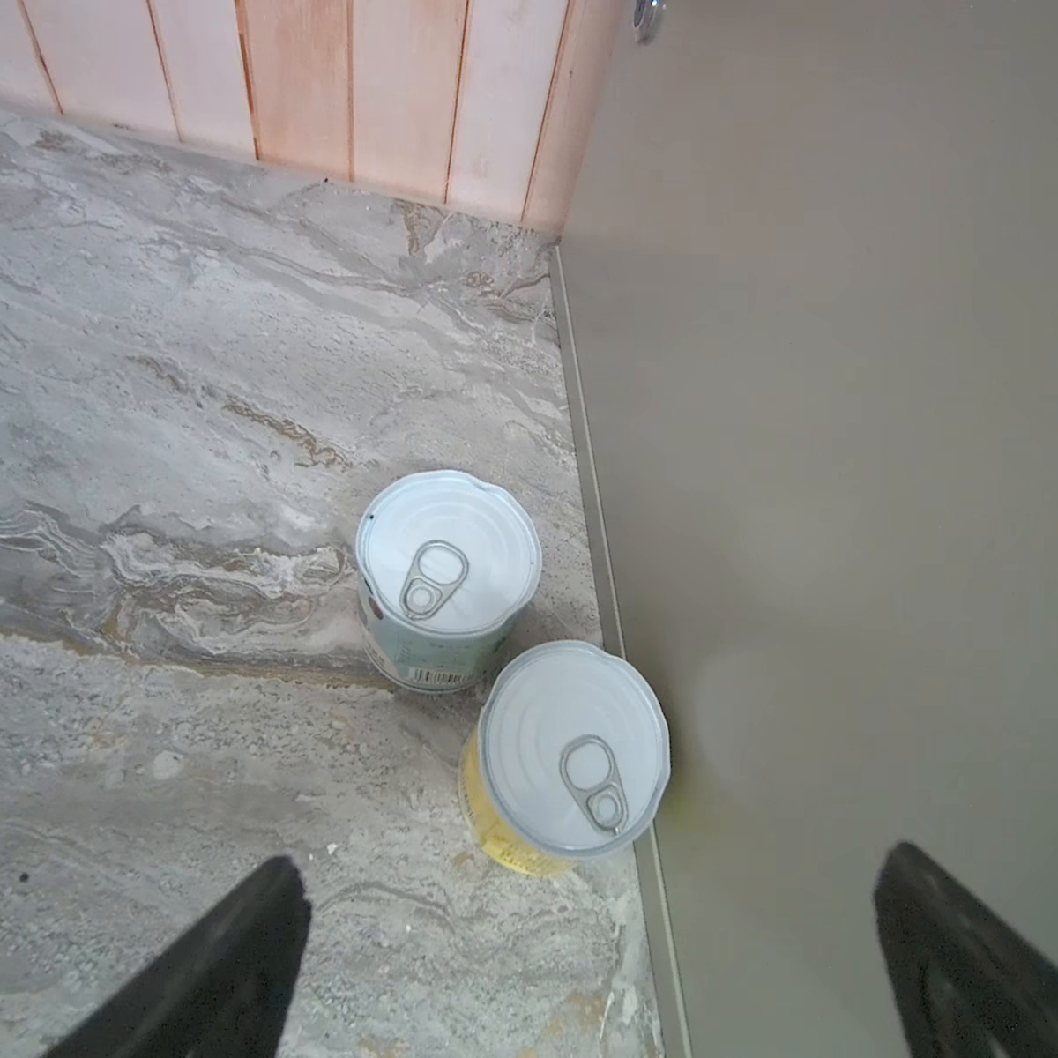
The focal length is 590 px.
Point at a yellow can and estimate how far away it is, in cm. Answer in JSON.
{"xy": [568, 747], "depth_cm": 22.2}
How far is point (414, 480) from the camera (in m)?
0.25
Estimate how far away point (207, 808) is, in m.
0.23
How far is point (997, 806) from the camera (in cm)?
12.0
